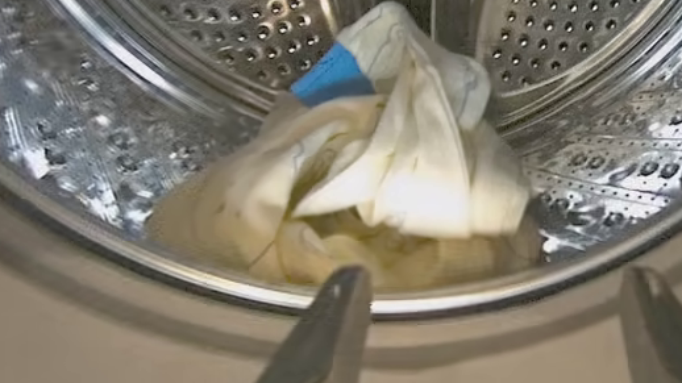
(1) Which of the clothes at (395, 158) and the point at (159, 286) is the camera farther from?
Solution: the clothes at (395, 158)
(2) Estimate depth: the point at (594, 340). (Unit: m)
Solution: 0.189 meters
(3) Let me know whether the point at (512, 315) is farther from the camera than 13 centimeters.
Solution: yep
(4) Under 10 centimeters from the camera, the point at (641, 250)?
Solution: nope
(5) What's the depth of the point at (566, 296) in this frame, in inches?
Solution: 8.3 inches
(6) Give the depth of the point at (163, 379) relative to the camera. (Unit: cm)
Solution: 20.8 centimeters
